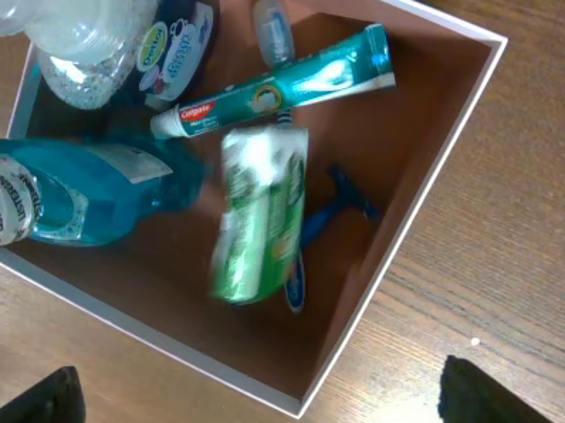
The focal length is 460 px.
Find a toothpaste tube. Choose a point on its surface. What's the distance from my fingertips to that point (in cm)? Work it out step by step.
Where the fingertips would meet: pixel (241, 391), depth ≈ 9.5 cm
Toothpaste tube: pixel (349, 68), depth ≈ 25.0 cm
Forward = object depth − fingertip depth = 25.0 − 9.5 = 15.5 cm
Right of the fingertips ≈ 5.8 cm
Down from the fingertips ≈ -11.9 cm
Straight-line distance = √(forward² + right² + down²) = √(15.5² + 5.8² + (-11.9)²) = 20.4 cm
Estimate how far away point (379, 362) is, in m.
0.31
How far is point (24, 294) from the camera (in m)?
0.36
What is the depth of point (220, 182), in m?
0.31
